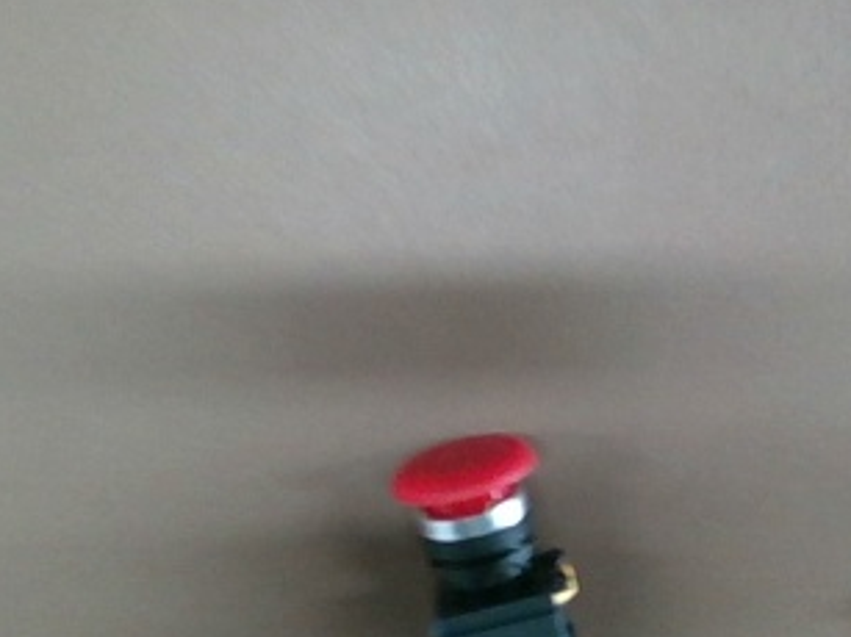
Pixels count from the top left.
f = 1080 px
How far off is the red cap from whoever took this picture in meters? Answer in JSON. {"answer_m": 0.279}
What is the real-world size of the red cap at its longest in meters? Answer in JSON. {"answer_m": 0.038}
